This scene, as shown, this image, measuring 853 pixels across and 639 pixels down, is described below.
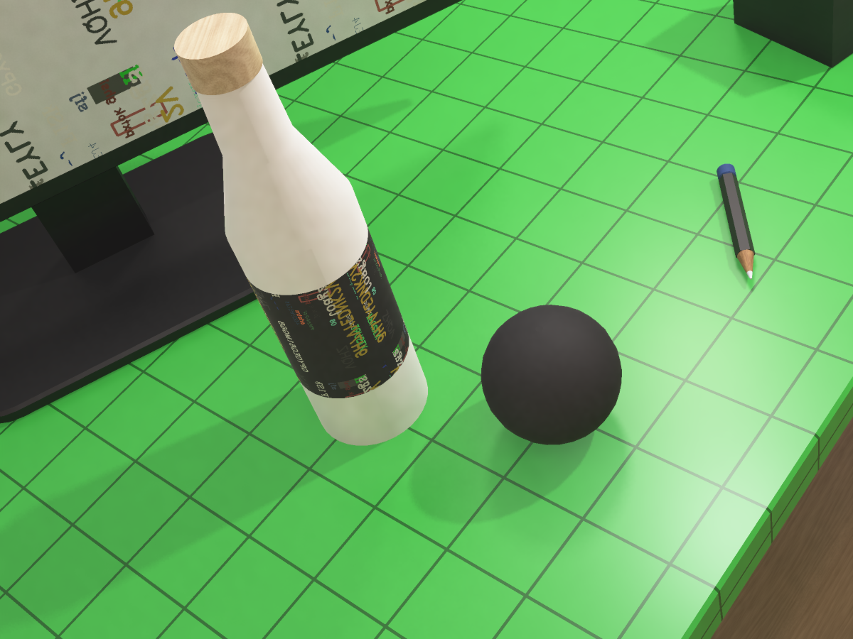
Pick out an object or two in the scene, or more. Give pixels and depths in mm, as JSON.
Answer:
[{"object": "pencil", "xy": [736, 217], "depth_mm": 618}]

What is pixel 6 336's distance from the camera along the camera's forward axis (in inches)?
27.49

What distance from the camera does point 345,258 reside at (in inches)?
19.77

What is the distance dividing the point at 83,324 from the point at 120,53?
164mm

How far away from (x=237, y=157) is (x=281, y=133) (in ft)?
0.068

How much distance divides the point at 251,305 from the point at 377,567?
0.205 metres

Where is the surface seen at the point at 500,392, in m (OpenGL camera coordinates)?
(0.034, -0.034, -0.526)

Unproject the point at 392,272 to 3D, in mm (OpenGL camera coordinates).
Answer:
(-20, 27, -668)

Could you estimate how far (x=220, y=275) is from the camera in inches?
27.08

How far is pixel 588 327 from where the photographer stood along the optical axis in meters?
0.526

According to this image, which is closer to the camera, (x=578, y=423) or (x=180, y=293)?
(x=578, y=423)

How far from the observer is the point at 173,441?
0.621 m

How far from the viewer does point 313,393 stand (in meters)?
0.566

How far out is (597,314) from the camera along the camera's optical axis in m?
0.609

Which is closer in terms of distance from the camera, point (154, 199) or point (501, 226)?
point (501, 226)

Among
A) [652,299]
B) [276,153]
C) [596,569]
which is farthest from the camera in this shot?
[652,299]

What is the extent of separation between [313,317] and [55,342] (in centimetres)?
24.0

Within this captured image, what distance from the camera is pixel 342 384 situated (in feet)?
1.807
